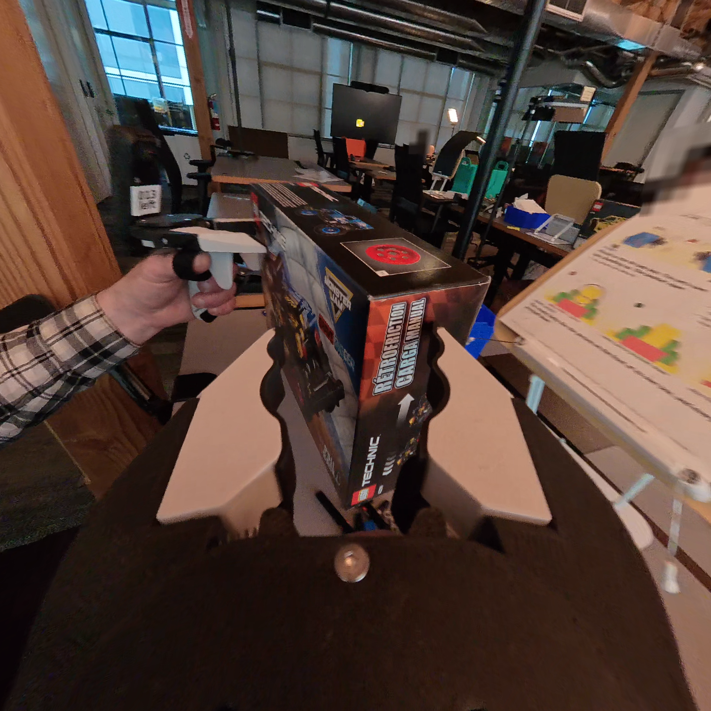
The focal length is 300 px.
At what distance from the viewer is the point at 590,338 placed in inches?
13.46

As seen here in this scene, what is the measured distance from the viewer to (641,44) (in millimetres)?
4407

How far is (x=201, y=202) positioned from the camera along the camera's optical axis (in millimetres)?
1926

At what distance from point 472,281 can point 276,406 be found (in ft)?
0.366

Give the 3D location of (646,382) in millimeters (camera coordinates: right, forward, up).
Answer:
(285, 292, -26)

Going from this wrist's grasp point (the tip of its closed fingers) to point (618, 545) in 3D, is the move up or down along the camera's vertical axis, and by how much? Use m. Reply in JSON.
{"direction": "down", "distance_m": 0.050}

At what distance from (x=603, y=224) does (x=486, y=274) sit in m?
1.373

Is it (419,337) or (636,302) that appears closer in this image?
(419,337)

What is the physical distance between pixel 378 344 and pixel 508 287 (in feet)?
8.234

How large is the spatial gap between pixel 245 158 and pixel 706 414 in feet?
9.061

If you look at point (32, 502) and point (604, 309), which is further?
point (32, 502)

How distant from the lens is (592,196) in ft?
5.325

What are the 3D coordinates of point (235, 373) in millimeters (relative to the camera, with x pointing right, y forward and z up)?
(-40, 98, -6)

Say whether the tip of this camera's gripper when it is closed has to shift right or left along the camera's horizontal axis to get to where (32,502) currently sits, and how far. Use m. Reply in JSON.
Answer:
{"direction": "left", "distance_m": 1.067}

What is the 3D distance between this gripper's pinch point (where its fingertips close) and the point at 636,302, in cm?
36.3

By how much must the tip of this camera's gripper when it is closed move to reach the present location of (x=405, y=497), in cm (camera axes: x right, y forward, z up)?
(5.8, 19.7, -18.1)

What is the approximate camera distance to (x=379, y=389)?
0.161 meters

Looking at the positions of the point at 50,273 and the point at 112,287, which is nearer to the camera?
the point at 112,287

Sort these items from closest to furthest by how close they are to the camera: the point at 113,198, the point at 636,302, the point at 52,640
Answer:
the point at 52,640 < the point at 113,198 < the point at 636,302

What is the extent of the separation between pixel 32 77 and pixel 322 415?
637 mm

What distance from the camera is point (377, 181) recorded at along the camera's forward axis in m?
4.939

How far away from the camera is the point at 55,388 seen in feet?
1.166

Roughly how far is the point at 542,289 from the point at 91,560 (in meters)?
0.483

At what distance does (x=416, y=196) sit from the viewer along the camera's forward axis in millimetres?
2489

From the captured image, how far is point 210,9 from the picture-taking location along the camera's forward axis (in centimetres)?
487.8

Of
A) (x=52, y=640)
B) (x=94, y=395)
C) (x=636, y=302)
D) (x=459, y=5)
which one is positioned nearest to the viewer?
(x=52, y=640)

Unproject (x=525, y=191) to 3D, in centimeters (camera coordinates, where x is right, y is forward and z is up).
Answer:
(124.3, 218.0, 120.0)
